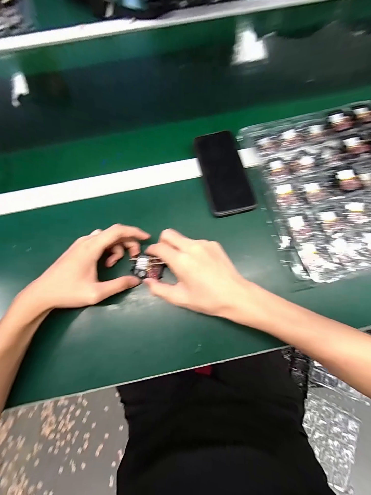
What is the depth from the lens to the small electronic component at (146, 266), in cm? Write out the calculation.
Edges: (131, 265), (165, 265)
Actual span across the line of sight ≈ 5.4 cm
Span in pixels = 165 − 131 = 34 px
Focal length ≈ 200 px
Depth = focal length × actual span / span in pixels = 200 × 5.4 / 34 = 31.8 cm
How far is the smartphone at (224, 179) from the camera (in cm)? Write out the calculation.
Edges: (214, 133), (235, 214)
Actual span across the line of sight ≈ 14.6 cm
Span in pixels = √((235 − 214)² + (214 − 133)²) = 84 px
Depth = focal length × actual span / span in pixels = 200 × 14.6 / 84 = 34.8 cm
